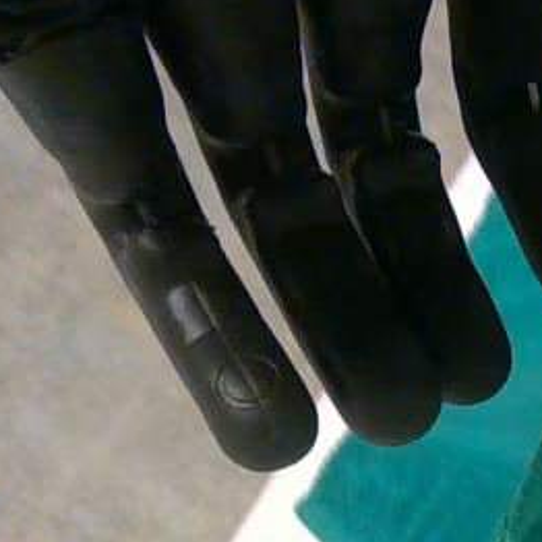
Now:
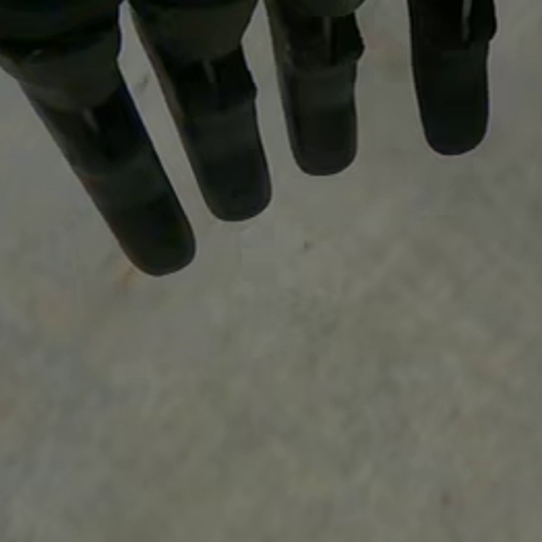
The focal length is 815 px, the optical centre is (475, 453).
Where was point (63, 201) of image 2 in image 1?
out of view
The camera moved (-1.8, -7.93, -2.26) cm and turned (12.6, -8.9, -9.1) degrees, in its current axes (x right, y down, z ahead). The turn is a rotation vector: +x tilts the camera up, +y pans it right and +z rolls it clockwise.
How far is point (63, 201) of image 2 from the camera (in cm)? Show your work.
Same point in image 1: out of view, so can't triangulate
Depth ≈ 61.4 cm
